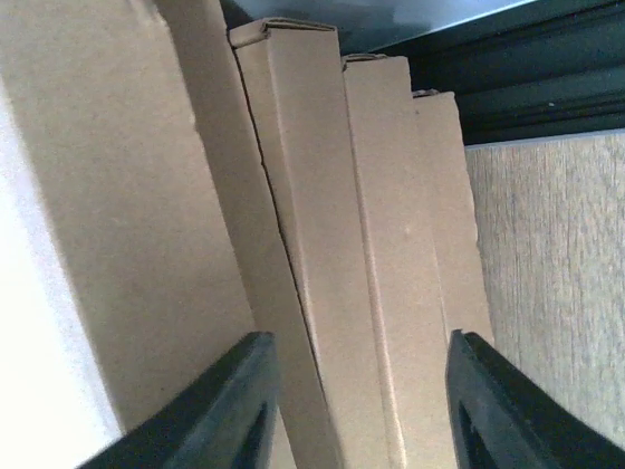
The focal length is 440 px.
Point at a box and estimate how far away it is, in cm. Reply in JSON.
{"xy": [288, 58], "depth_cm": 13.1}
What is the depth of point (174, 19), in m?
0.116
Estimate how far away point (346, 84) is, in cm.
14.9
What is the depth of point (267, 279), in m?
0.131
